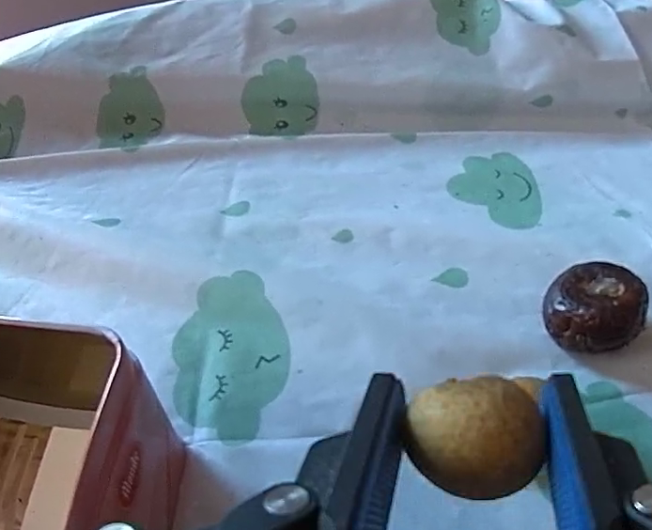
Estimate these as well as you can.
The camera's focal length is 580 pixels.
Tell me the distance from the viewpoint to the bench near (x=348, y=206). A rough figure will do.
Its depth is about 0.26 metres.
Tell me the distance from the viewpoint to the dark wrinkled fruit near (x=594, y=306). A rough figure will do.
Its depth is about 0.17 metres.
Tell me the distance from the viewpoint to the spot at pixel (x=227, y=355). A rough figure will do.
Its depth is about 0.20 metres.
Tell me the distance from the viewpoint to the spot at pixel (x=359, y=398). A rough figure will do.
Its depth is about 0.18 metres.
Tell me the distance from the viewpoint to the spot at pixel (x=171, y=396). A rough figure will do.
Its depth is about 0.19 metres.
